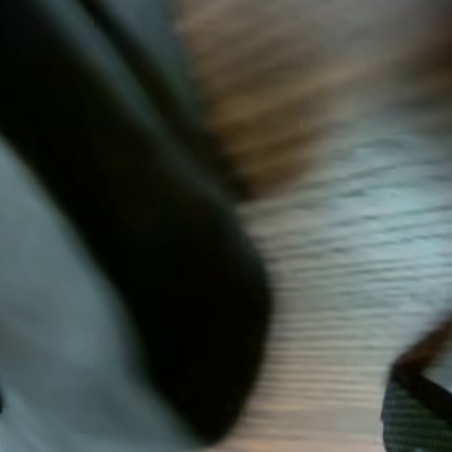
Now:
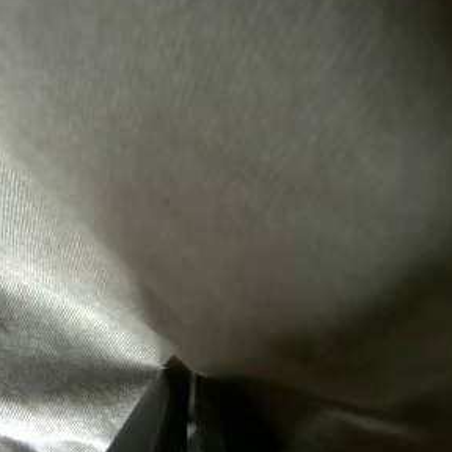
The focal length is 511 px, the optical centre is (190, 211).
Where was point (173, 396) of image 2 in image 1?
on the gripper
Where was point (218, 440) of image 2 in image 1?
on the gripper
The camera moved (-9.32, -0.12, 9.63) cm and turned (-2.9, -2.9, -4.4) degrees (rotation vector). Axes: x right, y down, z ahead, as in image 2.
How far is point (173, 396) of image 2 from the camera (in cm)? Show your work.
Match in image 1: it moves with the camera, so can't triangulate
Estimated depth: about 8.1 cm
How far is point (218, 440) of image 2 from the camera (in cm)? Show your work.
Match in image 1: it moves with the camera, so can't triangulate
Estimated depth: about 6.6 cm
